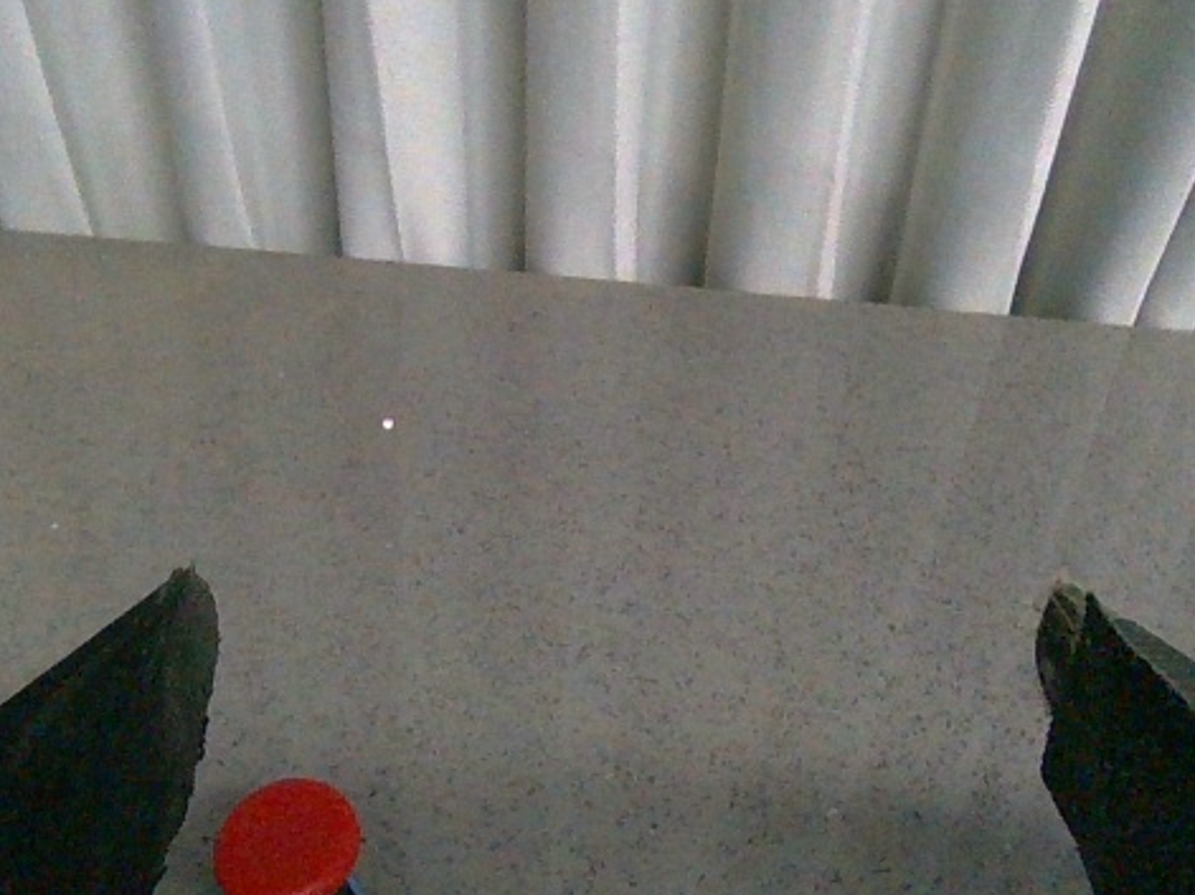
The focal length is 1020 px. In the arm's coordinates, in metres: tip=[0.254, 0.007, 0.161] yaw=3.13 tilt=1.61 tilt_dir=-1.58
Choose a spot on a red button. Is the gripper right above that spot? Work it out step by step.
Red button: at (287, 845)
Going straight down, the gripper lands: below the image
Error right in the image ≈ -0.065 m
Error up in the image ≈ 0.095 m
Image right, in the arm's axes = (cos(yaw), sin(yaw)) = (cos(3.13), sin(3.13)) = (-1.000, 0.012)
Image up, in the arm's axes = (-sin(yaw), cos(yaw)) = (-0.012, -1.000)
Move = error right * image right + error up * image up = -0.065 * (-1.000, 0.012) + 0.095 * (-0.012, -1.000) = (0.064, -0.096) m
Goal = tip + move = (0.254, 0.007) + (0.064, -0.096) = (0.318, -0.089) m
Distance to move = sqrt(0.064^2 + (-0.096)^2) = 0.115 m
Lined up (within 0.02 m)? 0.115 >= 0.02, so no
